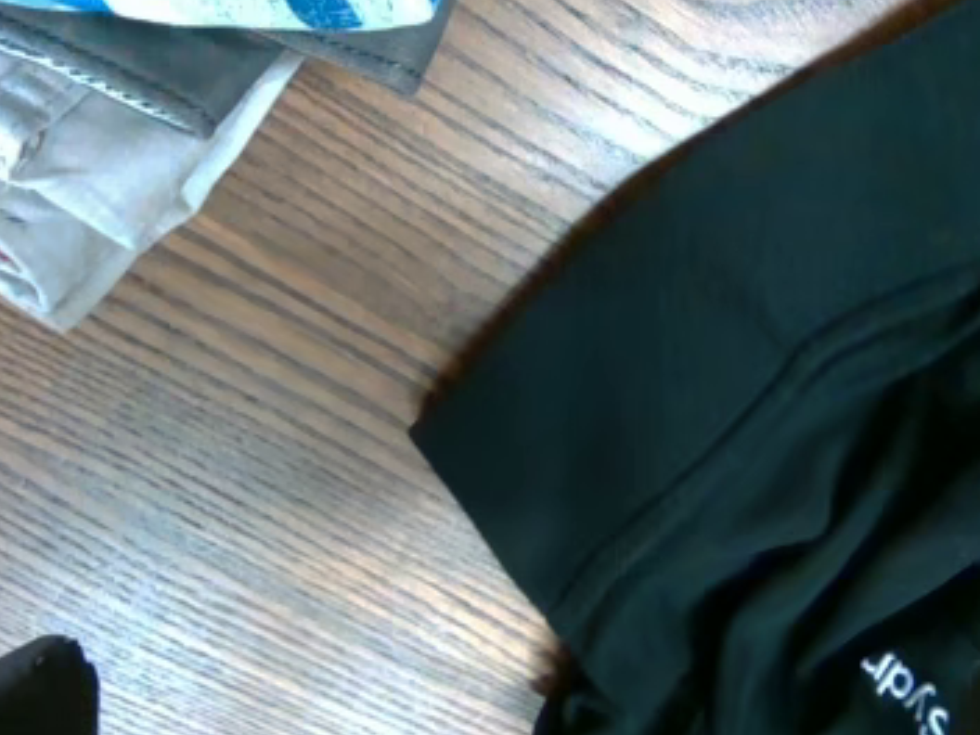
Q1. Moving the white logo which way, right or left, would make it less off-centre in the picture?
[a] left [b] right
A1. a

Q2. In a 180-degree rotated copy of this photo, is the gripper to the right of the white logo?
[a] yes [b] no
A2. a

